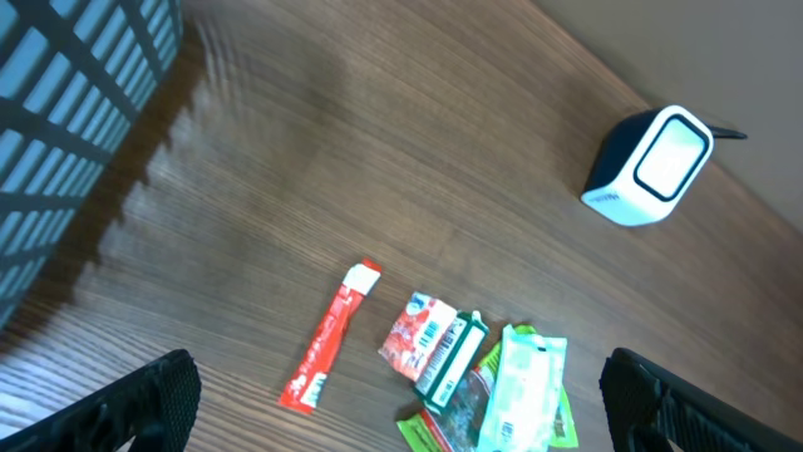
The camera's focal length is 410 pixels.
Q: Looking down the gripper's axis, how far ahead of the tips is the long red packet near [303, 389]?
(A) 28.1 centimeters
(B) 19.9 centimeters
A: B
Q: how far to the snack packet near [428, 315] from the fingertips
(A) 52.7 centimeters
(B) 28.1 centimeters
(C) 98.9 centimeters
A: B
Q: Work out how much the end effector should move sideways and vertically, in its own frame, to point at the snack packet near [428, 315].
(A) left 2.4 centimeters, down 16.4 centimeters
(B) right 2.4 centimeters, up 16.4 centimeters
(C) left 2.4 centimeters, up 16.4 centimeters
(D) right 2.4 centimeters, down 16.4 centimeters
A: D
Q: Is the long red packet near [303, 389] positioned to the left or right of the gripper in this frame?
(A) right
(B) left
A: B
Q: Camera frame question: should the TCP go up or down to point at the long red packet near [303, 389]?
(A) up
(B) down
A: B
